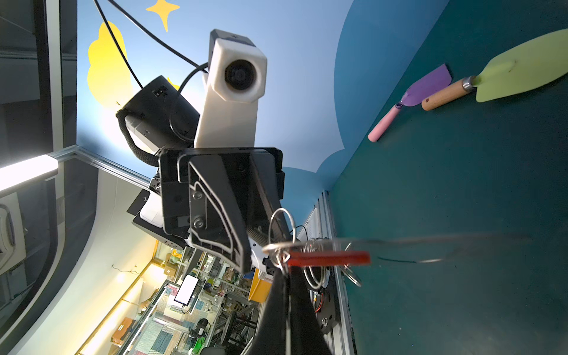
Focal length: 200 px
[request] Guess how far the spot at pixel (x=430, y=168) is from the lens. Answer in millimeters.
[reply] 319
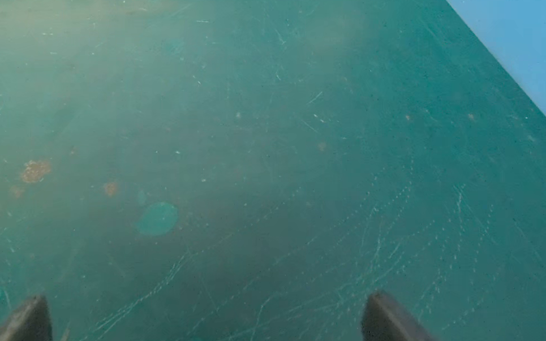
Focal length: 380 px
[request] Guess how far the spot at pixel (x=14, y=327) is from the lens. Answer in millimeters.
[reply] 79
